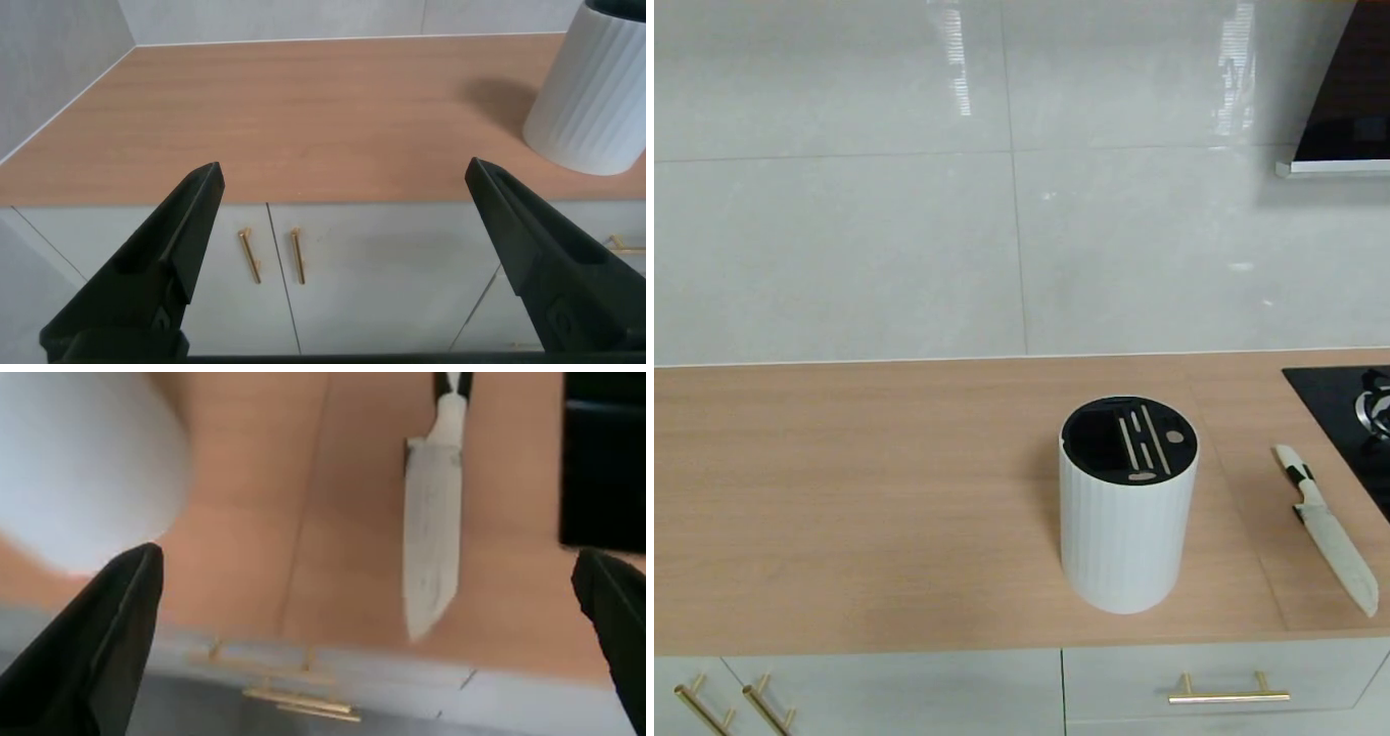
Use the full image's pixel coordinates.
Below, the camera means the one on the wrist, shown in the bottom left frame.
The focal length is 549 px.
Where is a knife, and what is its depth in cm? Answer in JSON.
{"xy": [436, 494], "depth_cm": 42.4}
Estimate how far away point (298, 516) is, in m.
0.449
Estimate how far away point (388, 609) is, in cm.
41.1
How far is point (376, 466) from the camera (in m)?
0.458
